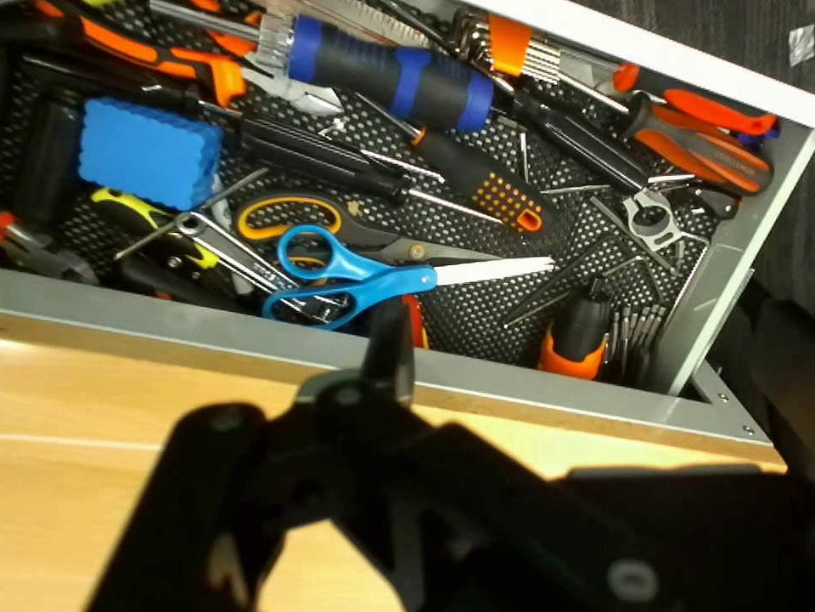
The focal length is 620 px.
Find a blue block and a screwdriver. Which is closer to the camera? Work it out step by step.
Blue block: pixel (150, 151), depth ≈ 39.0 cm
Screwdriver: pixel (479, 177), depth ≈ 45.0 cm
Comparison: 39.0 < 45.0
Closer to the camera: blue block
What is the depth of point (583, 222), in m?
0.487
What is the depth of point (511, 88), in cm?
42.4
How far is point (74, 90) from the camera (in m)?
0.390
